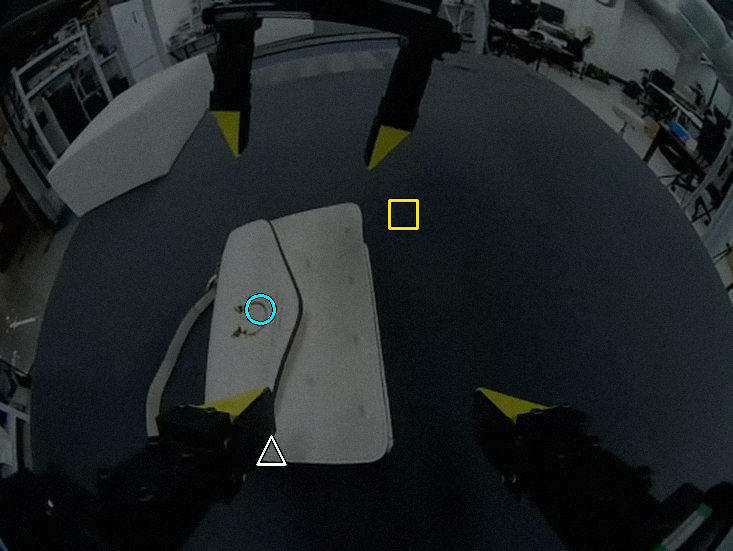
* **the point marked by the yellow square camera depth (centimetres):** 32.6
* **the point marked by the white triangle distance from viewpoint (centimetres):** 15.7
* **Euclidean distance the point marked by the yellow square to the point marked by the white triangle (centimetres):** 26.7
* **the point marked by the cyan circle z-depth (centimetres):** 21.0
